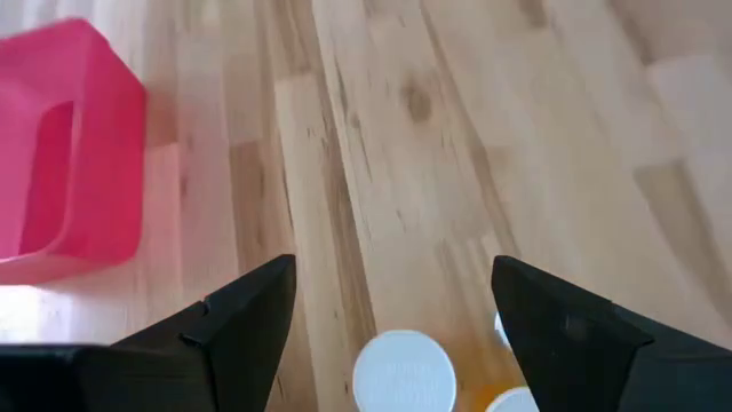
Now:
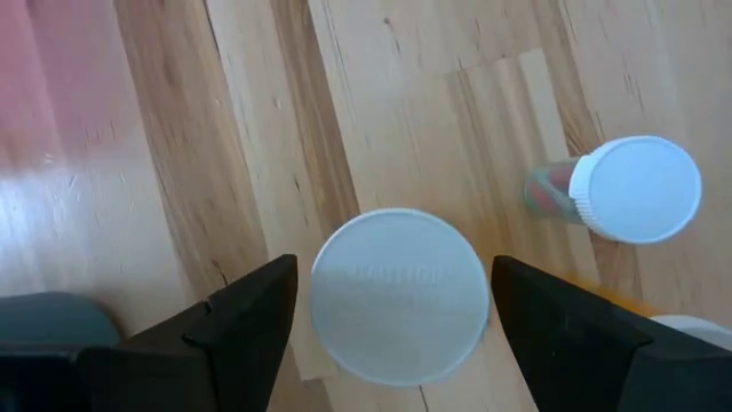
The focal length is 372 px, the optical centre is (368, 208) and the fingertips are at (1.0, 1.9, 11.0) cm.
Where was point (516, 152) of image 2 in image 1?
[482, 298]
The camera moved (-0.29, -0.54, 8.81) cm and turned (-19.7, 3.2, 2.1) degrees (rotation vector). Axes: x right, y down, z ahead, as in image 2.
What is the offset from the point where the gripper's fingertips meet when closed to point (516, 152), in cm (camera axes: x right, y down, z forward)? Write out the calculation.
In image 1: (482, 298)
Lens distortion: small
Without the rotation = (482, 298) rotated by (19.7, -3.2, -2.1) degrees = (458, 164)
Disparity in x = 458 - 516 = -58 px
Pixels from centre = 458 - 368 = 90 px
Depth = (focal length * move right - pixels from centre * move ahead) / disparity = (372 * (-0.29) - 90 * 8.81) / (-58) = (-107.88 - 792.9) / (-58) = -900.78 / (-58) = 15.5 cm
Right of the camera = (x - centre x) * depth / focal length = (516 - 368) * 15.5 / 372 = 6.2 cm
Down from the camera = (y - centre y) * depth / focal length = (152 - 208) * 15.5 / 372 = -2.3 cm
Offset = (right, down, depth) - fingertips = (6.2, -2.3, 15.5) - (1.0, 1.9, 11.0) = (5.2, -4.2, 4.5) cm
If I closed now, would that point be between the fingertips? no
